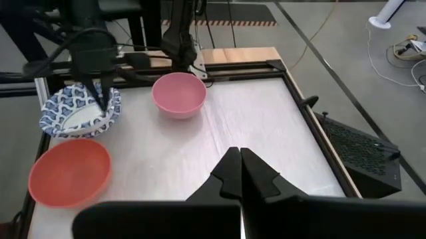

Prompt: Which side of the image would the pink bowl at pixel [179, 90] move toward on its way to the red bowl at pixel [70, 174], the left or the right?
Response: left

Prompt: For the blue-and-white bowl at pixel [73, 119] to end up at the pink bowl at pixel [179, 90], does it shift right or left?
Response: right

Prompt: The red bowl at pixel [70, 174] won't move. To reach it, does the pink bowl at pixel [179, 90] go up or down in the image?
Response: down

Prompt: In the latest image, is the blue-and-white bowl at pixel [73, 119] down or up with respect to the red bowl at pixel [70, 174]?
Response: up

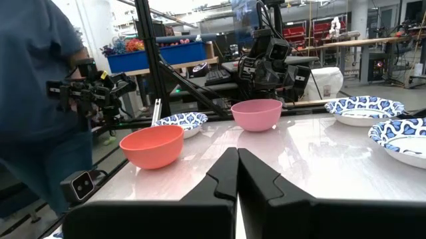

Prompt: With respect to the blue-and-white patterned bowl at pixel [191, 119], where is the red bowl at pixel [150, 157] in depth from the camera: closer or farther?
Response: closer

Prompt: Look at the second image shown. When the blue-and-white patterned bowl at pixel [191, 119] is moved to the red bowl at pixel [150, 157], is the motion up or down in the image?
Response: down

